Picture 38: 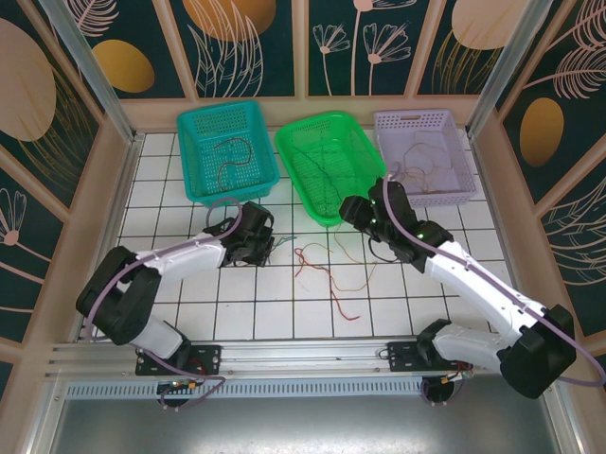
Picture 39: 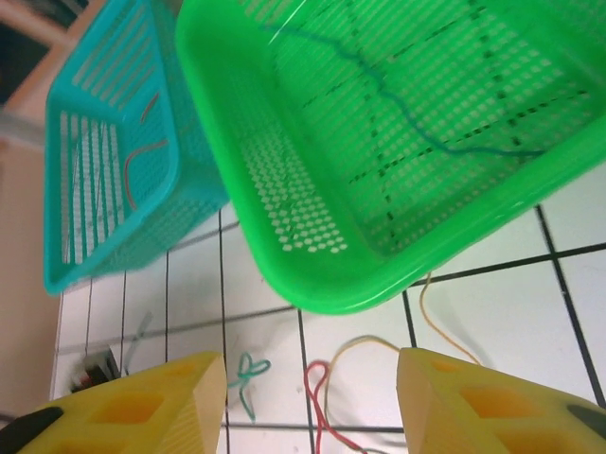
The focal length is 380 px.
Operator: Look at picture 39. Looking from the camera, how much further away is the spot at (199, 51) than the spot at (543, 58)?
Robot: 11.6 cm
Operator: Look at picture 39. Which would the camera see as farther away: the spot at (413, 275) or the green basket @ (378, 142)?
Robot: the green basket @ (378, 142)
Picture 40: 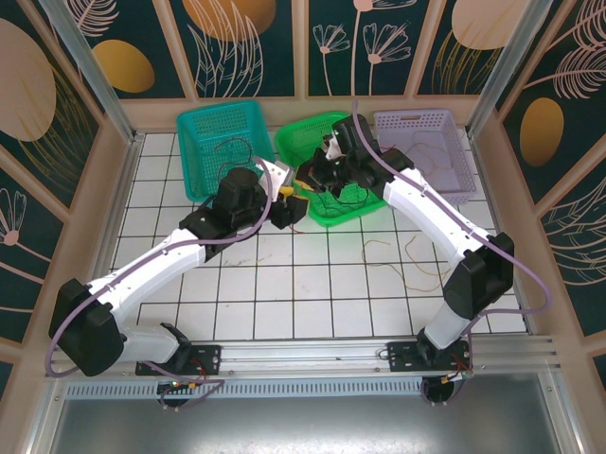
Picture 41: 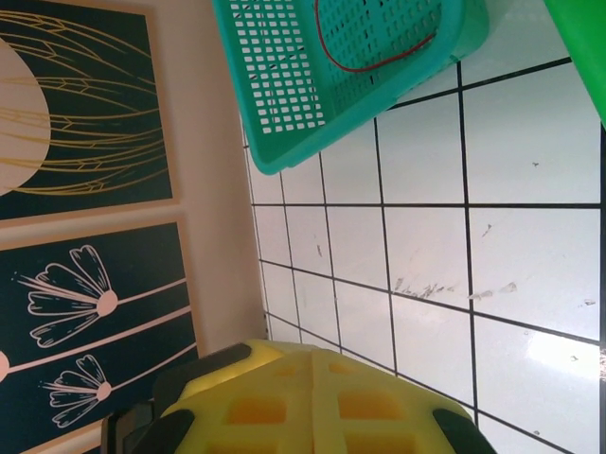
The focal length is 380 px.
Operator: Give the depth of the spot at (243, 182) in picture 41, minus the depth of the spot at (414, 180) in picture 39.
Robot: 38.0 cm
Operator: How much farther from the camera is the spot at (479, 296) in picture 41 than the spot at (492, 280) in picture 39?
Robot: 8.8 cm
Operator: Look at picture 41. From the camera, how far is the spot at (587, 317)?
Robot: 26.9 cm
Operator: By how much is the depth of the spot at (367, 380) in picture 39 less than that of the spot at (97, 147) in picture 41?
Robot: 30.7 cm
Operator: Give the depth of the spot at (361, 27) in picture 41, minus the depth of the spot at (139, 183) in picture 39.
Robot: -16.2 cm
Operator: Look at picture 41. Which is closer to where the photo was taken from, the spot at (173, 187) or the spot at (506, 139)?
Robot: the spot at (506, 139)
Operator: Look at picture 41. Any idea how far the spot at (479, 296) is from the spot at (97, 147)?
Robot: 58.5 cm
